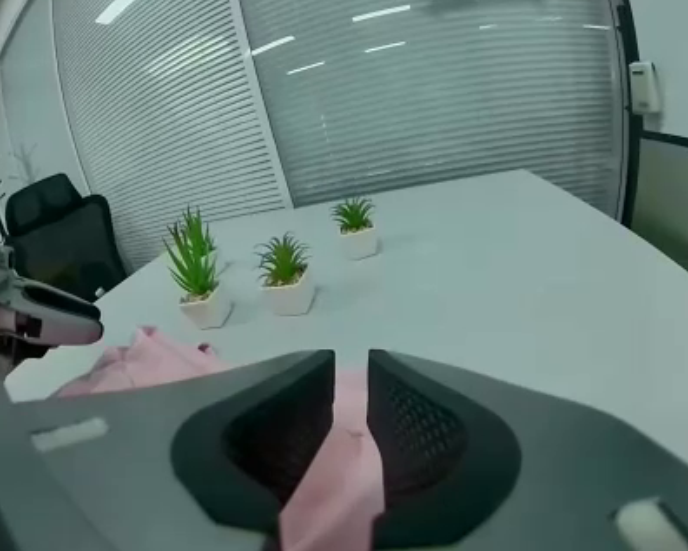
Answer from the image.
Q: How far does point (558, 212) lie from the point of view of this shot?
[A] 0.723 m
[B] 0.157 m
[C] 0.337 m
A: C
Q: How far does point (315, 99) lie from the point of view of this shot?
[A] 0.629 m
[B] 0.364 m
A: A
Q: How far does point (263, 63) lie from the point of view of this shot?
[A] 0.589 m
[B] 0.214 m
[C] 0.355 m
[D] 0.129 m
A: A
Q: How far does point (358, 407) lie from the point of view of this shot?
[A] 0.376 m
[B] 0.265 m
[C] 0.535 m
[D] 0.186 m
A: D
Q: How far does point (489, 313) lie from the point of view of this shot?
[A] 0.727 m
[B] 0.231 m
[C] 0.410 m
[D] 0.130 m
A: B
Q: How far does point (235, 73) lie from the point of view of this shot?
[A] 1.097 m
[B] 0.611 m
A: B
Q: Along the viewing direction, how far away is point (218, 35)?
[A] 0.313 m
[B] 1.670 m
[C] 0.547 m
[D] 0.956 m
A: C
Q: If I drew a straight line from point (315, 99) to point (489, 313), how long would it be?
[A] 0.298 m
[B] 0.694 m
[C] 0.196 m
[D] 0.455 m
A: B
